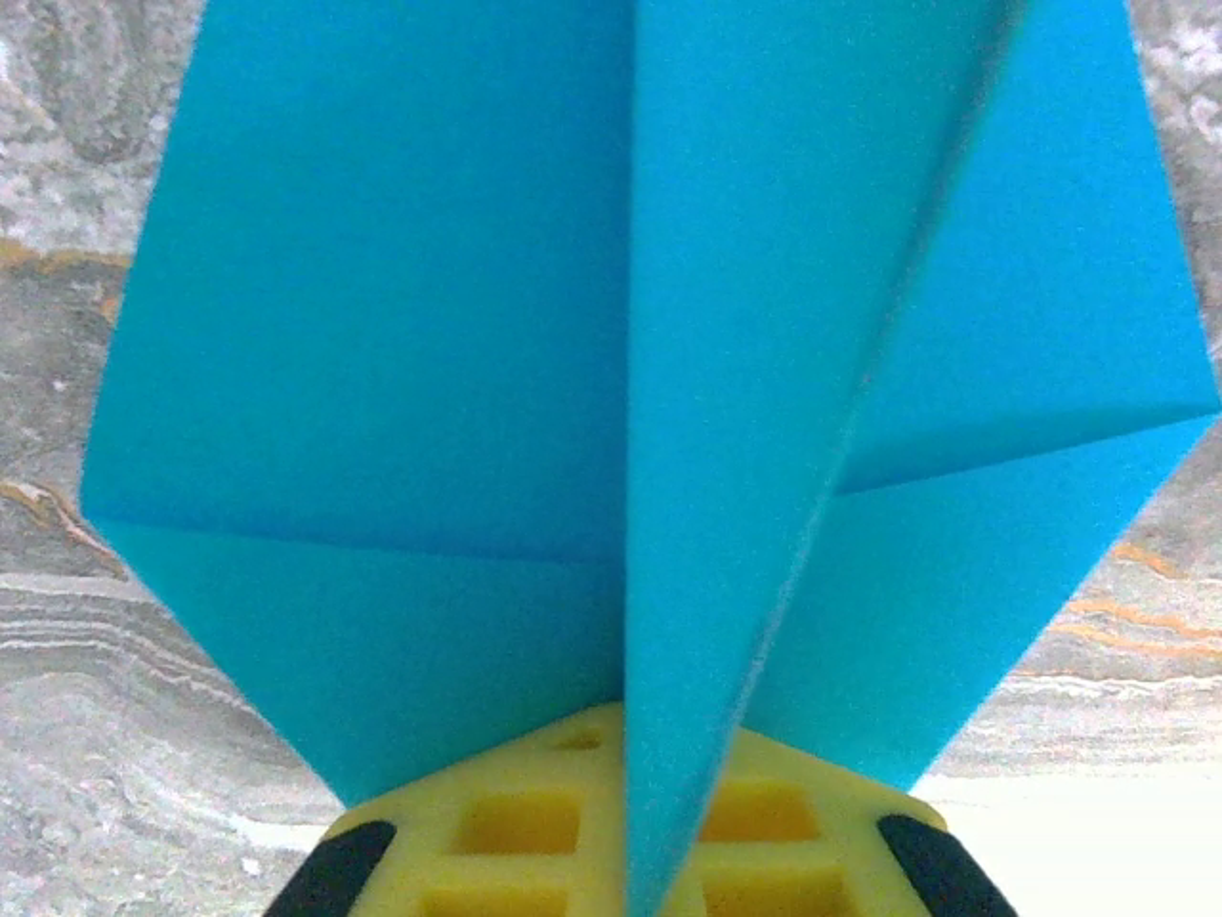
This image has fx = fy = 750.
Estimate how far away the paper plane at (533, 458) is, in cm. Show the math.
Physical span ≈ 9.0 cm
Opposite edges: (84, 458), (1180, 458)
Span in pixels = 1180 − 84 = 1096 px
Depth = focal length × physical span ÷ span in pixels = 750 × 9.0 ÷ 1096 = 6.2 cm
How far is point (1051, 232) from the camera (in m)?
0.060
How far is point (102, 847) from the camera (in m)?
0.097
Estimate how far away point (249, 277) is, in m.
0.059
